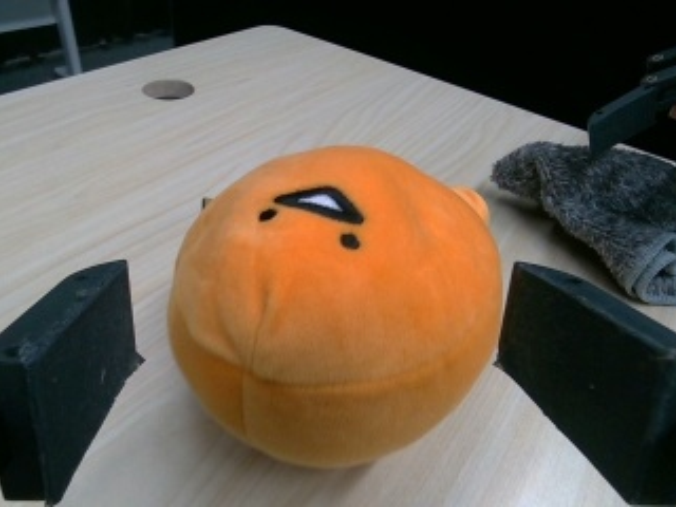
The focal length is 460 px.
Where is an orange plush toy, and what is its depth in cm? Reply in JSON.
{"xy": [334, 307], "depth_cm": 12.5}
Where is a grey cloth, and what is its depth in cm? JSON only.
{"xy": [653, 235], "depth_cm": 25.9}
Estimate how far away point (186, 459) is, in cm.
18.8
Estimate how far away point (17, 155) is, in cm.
34.2
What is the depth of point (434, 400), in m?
0.138
